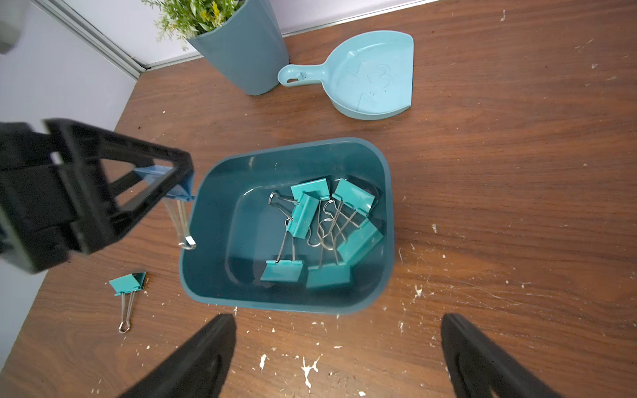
Prompt: Do you think the dark teal storage box at (237, 227) or the blue clip at (184, 192) is closer to the camera?
Response: the blue clip

Prompt: Do you think the dustpan at (363, 75) or the teal clip at (352, 250) is closer to the camera?
Response: the teal clip

Prompt: Roughly how far is the dark teal storage box at (237, 227) from the blue clip at (184, 192) in the actual scene? [m]
Response: 0.144 m

Prompt: What is the real-world size of the teal clip at (352, 250) at its longest? [m]
Response: 0.052 m

